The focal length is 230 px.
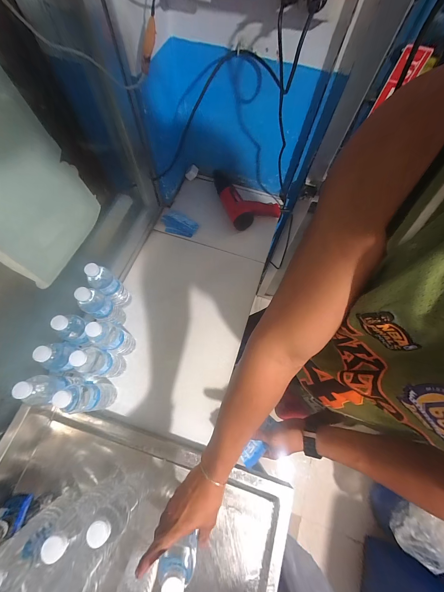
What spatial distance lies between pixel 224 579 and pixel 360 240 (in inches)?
27.94

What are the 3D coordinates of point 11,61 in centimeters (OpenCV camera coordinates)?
(-64.1, -71.4, 71.3)

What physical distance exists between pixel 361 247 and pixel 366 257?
12 millimetres

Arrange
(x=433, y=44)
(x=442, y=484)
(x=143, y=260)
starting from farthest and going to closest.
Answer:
(x=143, y=260)
(x=433, y=44)
(x=442, y=484)

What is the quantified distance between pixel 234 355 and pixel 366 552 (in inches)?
56.58

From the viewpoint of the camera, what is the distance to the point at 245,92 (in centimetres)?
64.1

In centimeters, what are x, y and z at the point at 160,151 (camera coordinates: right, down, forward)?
(-19.7, -45.9, 74.7)

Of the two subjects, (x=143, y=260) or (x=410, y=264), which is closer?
(x=410, y=264)

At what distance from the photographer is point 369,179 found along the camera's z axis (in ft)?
0.80

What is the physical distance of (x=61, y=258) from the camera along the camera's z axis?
0.50m

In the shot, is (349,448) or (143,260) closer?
(349,448)

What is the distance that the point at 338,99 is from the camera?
0.57 meters

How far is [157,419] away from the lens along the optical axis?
2.029 ft

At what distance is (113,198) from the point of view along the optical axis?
93.6 centimetres

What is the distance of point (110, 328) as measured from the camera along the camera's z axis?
0.57 metres

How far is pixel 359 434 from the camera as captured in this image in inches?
17.50

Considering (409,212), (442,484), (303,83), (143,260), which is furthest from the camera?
(143,260)

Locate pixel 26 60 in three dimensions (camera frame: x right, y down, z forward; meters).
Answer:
(-0.575, -0.691, 0.689)

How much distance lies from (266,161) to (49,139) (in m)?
0.66

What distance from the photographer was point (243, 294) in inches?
30.51

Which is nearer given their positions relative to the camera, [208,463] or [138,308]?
[208,463]

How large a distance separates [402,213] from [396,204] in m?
0.08

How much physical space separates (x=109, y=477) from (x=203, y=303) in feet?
1.59
